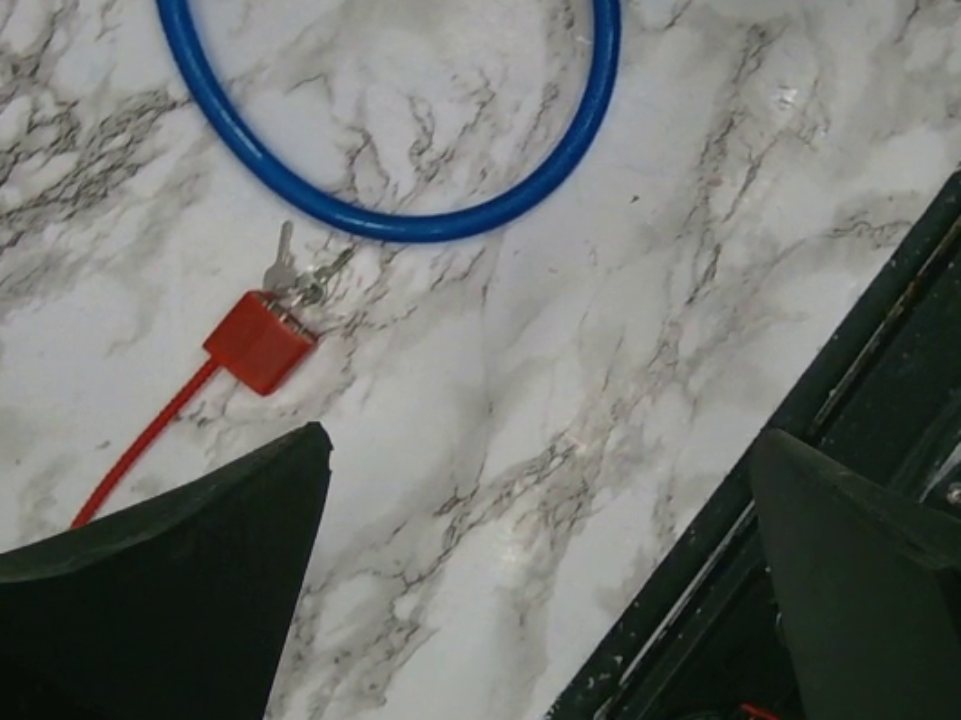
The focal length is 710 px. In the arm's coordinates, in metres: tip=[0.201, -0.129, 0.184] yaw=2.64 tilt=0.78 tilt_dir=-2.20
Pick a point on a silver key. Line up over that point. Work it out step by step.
Silver key: at (281, 279)
Going straight down, the gripper lands at: (507, 361)
Offset right in the image ~ -0.096 m
Offset up in the image ~ 0.036 m
Image right, in the arm's axes = (cos(yaw), sin(yaw)) = (cos(2.64), sin(2.64)) = (-0.877, 0.481)
Image up, in the arm's axes = (-sin(yaw), cos(yaw)) = (-0.481, -0.877)
Move = offset right * image right + offset up * image up = -0.096 * (-0.877, 0.481) + 0.036 * (-0.481, -0.877) = (0.067, -0.078) m
Goal = tip + move = (0.201, -0.129) + (0.067, -0.078) = (0.268, -0.207) m
Distance to move = sqrt(0.067**2 + (-0.078)**2) = 0.103 m
Lined up to begin with (within 0.02 m)? 0.103 >= 0.02, so no
